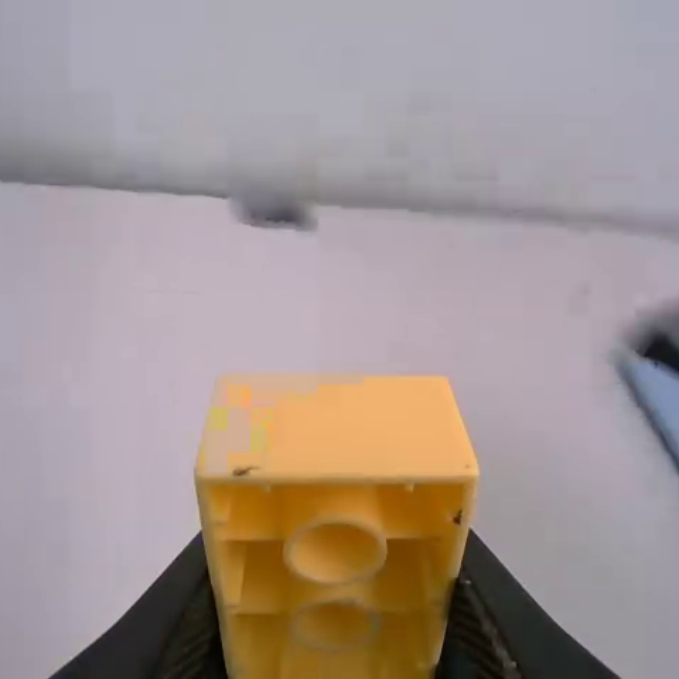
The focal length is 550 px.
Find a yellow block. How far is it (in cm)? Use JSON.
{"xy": [347, 440], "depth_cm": 7.0}
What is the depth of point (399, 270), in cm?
51.0
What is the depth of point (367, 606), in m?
0.077
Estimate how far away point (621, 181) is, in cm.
70.1
